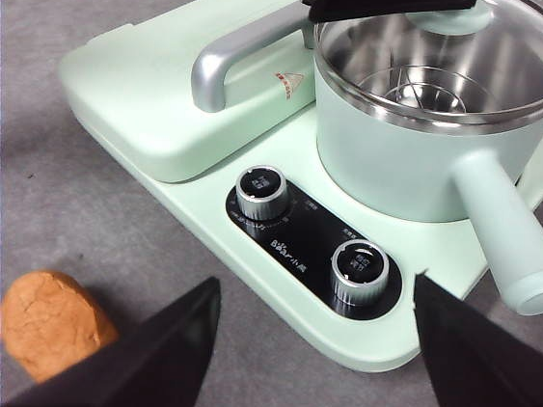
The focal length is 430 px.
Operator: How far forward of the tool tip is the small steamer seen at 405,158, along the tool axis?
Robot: 134 mm.
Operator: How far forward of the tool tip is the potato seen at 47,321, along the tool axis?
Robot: 105 mm.
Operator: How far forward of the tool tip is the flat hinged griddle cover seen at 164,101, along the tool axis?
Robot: 215 mm.
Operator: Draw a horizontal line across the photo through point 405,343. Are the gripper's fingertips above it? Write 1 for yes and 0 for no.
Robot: 1.
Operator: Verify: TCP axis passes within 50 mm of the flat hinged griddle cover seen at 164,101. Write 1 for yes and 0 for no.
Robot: 0
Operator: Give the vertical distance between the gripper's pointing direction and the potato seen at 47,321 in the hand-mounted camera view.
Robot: 94 mm down.
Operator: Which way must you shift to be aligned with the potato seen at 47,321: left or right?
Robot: Left, as far as I can tell.
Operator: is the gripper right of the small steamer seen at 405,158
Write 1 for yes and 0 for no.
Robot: 0
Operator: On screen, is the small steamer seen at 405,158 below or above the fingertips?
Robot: The small steamer seen at 405,158 appears above the fingertips in the image.
